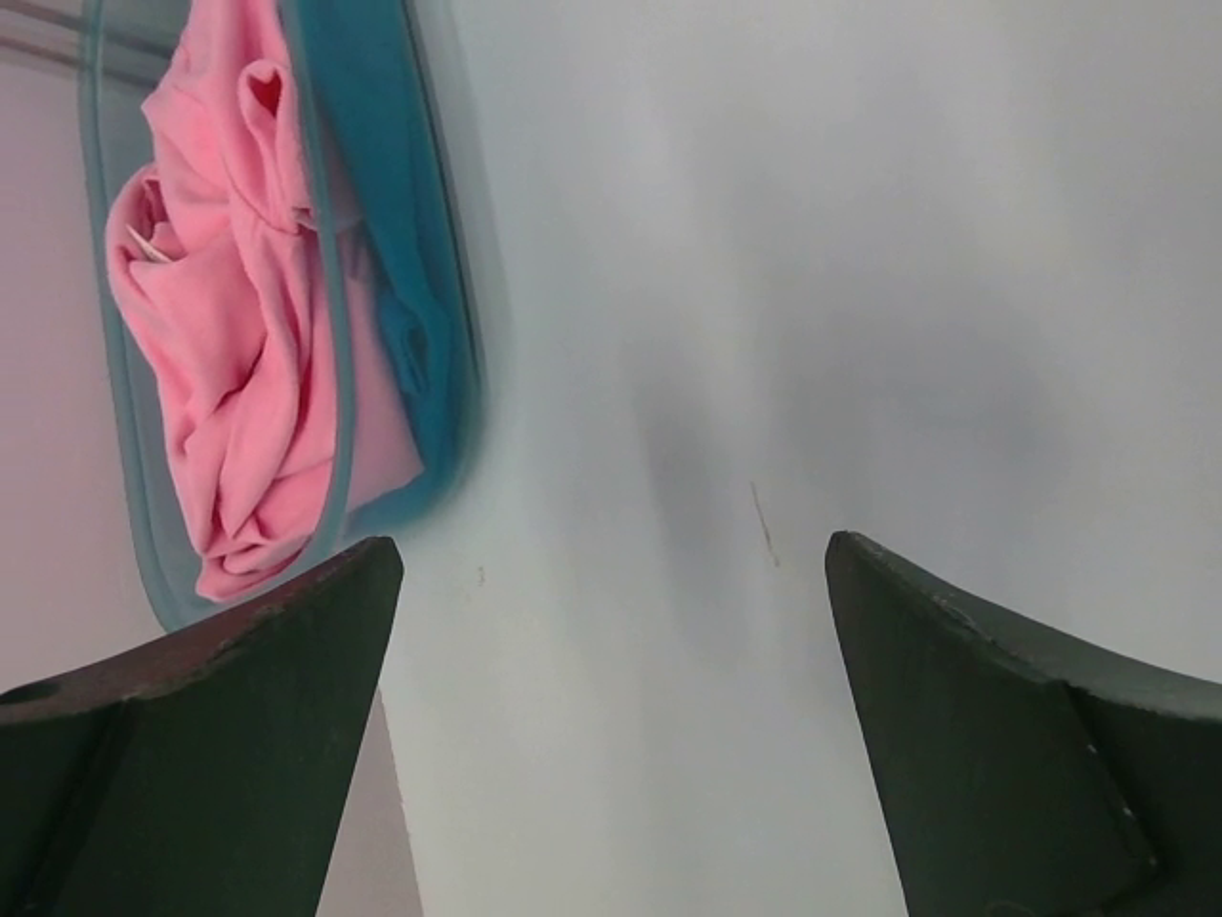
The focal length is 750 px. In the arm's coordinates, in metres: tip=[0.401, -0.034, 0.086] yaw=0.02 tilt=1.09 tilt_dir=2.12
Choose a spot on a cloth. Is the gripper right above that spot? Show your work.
Cloth: pixel (214, 249)
Spot straight below the gripper: (799, 527)
Gap right in the picture ≈ -0.174 m
Gap up in the picture ≈ 0.093 m
Picture right, in the arm's axes = (cos(yaw), sin(yaw)) = (cos(0.02), sin(0.02)) = (1.000, 0.020)
Picture up, in the arm's axes = (-sin(yaw), cos(yaw)) = (-0.020, 1.000)
Move = gap right × picture right + gap up × picture up = -0.174 × (1.000, 0.020) + 0.093 × (-0.020, 1.000) = (-0.176, 0.090) m
New position = tip + move = (0.401, -0.034) + (-0.176, 0.090) = (0.225, 0.056) m
Length of the move = √((-0.176)² + 0.090²) = 0.198 m
Lined up (within 0.02 m)? 0.198 ≥ 0.02, so no
